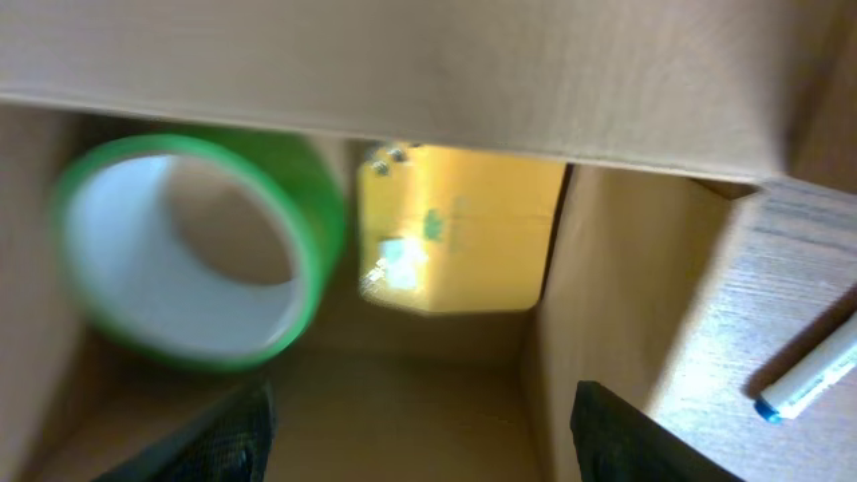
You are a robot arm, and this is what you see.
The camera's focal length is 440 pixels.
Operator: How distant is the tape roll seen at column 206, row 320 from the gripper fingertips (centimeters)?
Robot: Approx. 12 cm
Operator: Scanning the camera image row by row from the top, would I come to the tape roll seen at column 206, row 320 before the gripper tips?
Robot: Yes
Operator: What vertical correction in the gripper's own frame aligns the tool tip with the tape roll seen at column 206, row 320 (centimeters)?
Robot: 3 cm down
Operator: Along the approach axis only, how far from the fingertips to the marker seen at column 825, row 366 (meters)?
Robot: Approx. 0.10 m
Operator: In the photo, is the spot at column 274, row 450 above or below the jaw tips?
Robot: Below
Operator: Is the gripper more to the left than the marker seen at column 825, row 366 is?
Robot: Yes
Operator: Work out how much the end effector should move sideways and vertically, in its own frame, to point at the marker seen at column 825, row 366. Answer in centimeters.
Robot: 21 cm right / 8 cm down
